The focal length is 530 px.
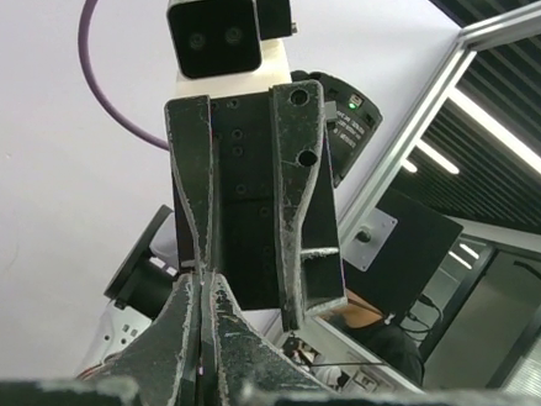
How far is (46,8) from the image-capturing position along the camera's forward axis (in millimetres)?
728

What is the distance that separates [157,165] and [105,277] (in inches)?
7.33

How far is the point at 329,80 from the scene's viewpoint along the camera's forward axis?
0.335 meters

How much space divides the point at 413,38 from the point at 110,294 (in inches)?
25.66

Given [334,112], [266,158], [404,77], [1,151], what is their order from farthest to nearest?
[404,77] → [1,151] → [334,112] → [266,158]

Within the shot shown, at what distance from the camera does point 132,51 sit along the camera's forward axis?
77.1cm

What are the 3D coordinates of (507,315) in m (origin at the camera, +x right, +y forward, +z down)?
(2.051, 4.890, 0.991)

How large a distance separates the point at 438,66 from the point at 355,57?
15.2 cm

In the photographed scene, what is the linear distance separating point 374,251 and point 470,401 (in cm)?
100.1

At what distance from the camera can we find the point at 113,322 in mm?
553

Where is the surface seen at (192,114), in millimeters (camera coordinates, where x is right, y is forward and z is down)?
(-35, 235, -39)

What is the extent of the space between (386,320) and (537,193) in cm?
370.1

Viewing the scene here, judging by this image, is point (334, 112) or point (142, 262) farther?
point (142, 262)

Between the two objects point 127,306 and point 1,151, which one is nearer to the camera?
point 127,306

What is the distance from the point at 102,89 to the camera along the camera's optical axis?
764 mm

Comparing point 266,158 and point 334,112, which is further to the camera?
point 334,112

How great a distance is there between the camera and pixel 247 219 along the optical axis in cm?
24.6

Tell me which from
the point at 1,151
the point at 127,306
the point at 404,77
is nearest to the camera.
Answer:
the point at 127,306

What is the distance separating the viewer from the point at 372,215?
1.023 meters

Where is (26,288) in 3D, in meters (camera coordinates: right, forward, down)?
(-0.365, 0.754, 0.127)

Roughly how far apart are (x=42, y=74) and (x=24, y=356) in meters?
0.419

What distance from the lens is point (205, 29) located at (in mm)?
252

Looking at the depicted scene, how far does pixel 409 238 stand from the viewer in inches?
39.63
